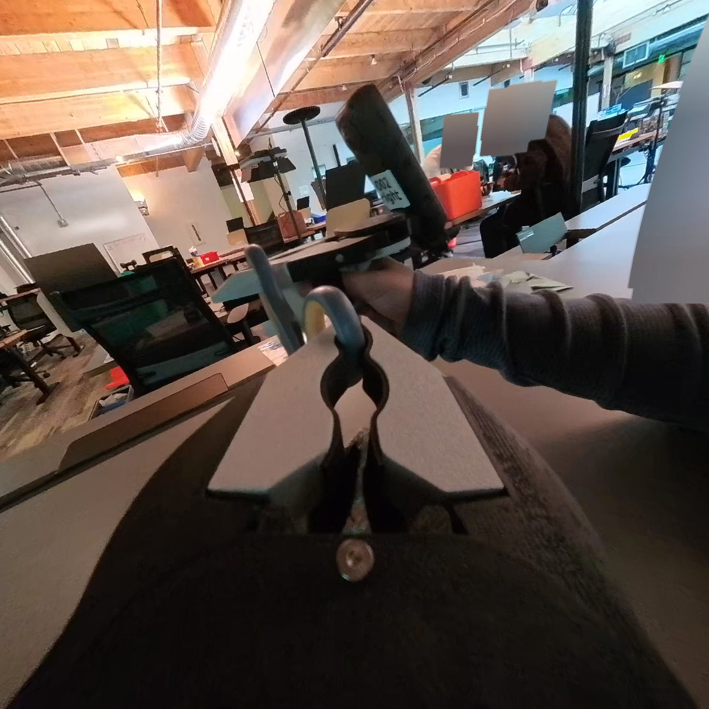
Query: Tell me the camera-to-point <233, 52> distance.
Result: 3265 mm
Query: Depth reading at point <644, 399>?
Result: 220 mm
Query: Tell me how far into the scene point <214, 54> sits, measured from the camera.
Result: 3340 mm
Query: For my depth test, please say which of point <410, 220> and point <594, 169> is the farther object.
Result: Point <594, 169>
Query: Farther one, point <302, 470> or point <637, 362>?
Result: Point <637, 362>
